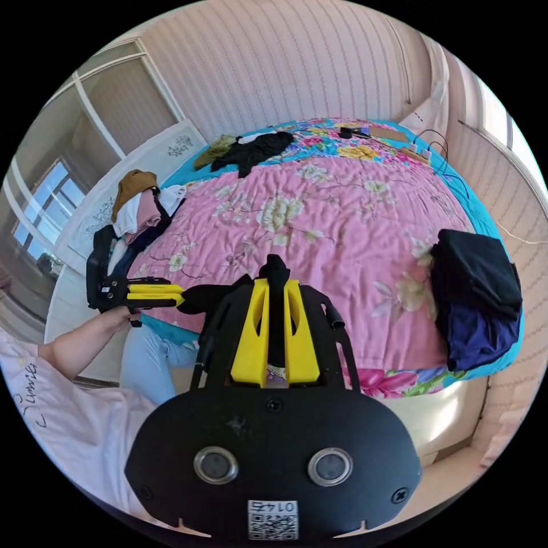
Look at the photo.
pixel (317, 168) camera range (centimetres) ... 47.9
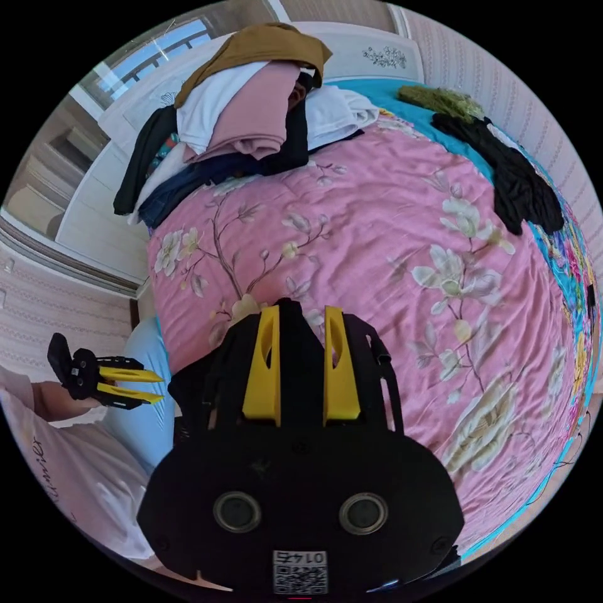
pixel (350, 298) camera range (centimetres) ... 19.4
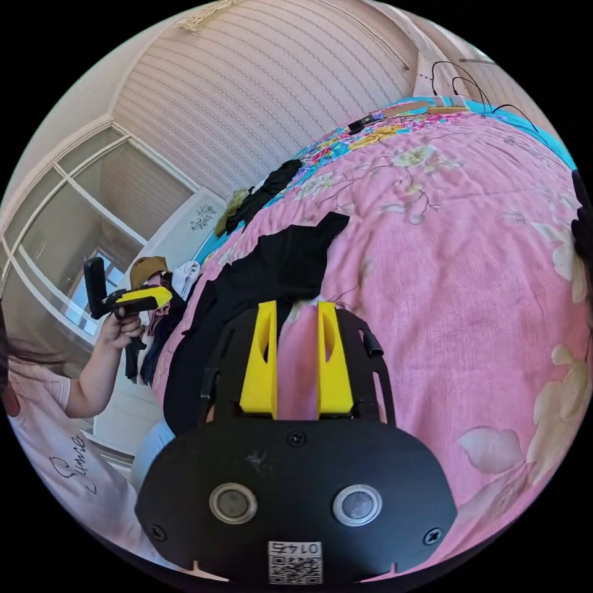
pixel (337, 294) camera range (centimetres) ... 15.1
